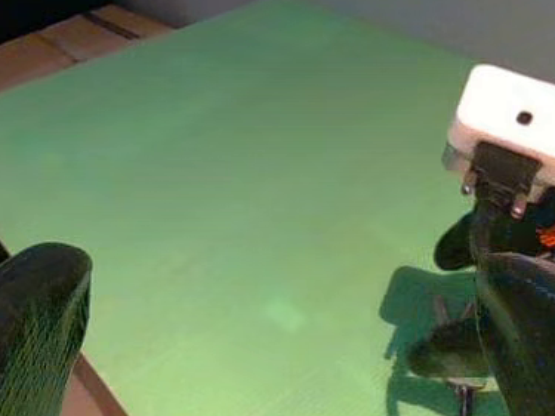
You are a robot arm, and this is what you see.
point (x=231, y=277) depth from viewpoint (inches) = 14.4
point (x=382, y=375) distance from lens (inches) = 12.2
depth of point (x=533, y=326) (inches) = 3.3
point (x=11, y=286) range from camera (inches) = 3.0
